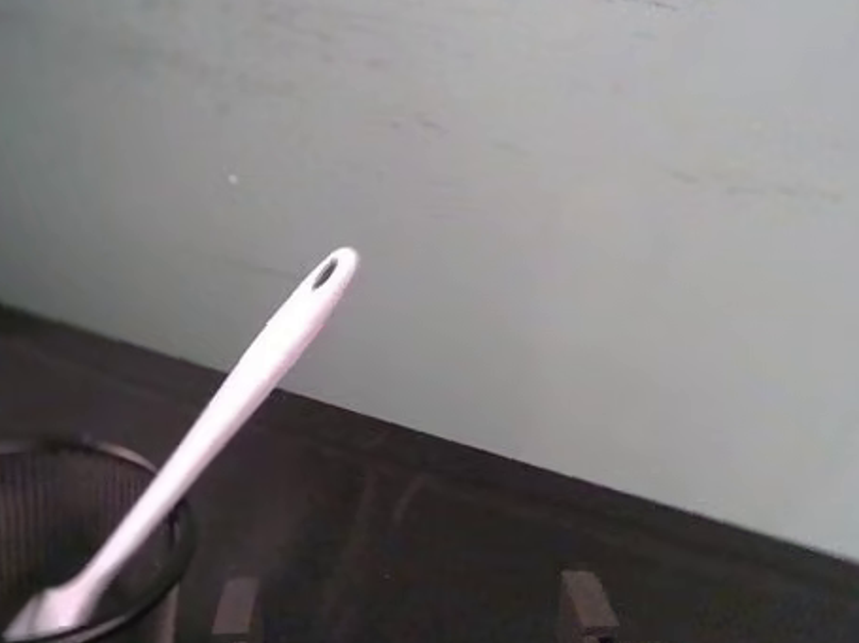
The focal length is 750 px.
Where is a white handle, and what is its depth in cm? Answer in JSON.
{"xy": [299, 319], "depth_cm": 21.5}
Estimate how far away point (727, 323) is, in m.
0.694
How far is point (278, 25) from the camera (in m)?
0.707
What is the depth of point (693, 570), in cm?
38.5
